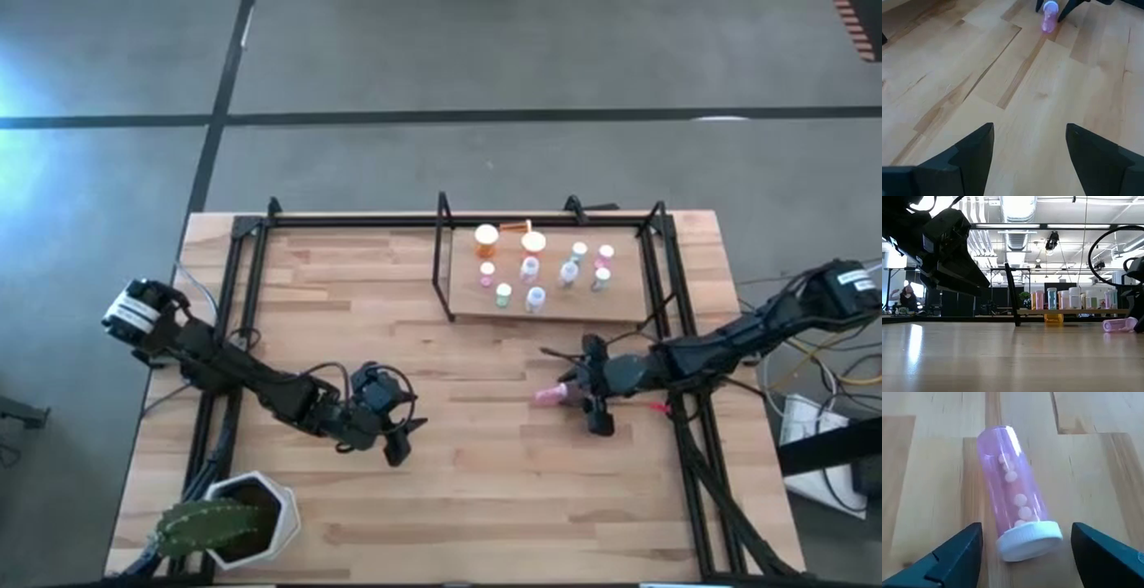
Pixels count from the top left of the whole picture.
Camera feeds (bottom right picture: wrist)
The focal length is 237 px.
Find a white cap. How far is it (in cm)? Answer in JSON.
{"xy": [1029, 539], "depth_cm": 9.4}
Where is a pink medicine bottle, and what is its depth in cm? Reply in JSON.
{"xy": [1011, 475], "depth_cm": 11.7}
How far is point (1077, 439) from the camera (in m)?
0.14
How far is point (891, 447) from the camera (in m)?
0.14
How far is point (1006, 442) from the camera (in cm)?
12.7
